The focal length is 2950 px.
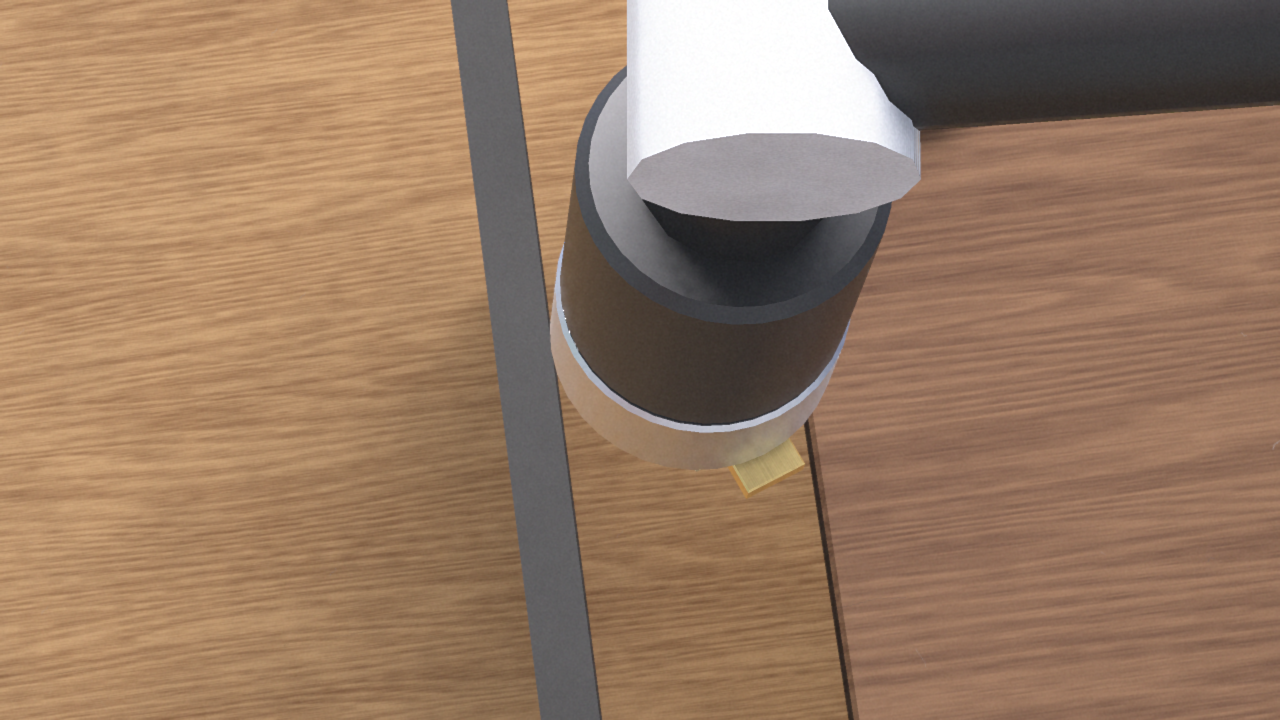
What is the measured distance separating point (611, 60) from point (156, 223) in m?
0.31

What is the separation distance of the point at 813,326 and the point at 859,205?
68 mm

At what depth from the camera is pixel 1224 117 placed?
1198mm

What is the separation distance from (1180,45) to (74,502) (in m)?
1.39

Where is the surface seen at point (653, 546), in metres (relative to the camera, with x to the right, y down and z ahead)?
(0.008, 0.116, 1.839)

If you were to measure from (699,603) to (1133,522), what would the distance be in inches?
27.42

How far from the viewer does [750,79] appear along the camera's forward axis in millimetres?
562

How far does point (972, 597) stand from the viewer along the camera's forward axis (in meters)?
1.15

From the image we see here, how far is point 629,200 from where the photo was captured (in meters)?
0.66

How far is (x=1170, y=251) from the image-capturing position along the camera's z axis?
3.884 ft

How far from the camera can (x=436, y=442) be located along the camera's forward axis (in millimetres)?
1856

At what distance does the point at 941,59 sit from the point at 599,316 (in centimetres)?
14.7

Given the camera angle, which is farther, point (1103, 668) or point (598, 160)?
point (1103, 668)

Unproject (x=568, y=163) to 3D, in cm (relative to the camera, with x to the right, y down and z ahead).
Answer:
(-4.6, -12.7, 190.1)

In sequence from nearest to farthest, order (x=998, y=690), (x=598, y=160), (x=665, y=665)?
(x=598, y=160) → (x=998, y=690) → (x=665, y=665)

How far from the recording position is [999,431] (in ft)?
3.83

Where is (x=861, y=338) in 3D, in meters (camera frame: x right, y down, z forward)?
(0.088, -0.009, 1.176)

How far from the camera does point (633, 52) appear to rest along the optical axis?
23.13 inches

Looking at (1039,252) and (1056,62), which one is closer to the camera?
(1056,62)

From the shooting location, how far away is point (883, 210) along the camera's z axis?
661mm

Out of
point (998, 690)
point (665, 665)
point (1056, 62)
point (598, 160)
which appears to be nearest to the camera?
point (1056, 62)

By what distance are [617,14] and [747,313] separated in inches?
50.97

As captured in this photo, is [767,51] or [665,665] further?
[665,665]
